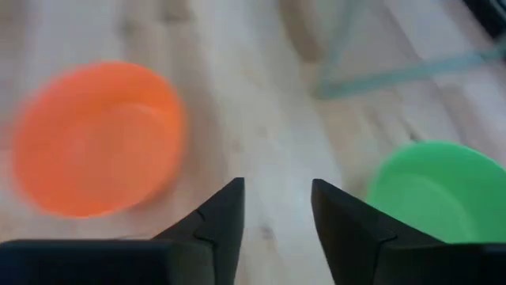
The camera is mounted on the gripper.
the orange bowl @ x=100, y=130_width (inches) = 4.7
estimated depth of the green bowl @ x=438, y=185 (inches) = 7.8
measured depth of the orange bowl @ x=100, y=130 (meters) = 0.224
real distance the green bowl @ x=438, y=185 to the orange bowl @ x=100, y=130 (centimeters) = 28.3
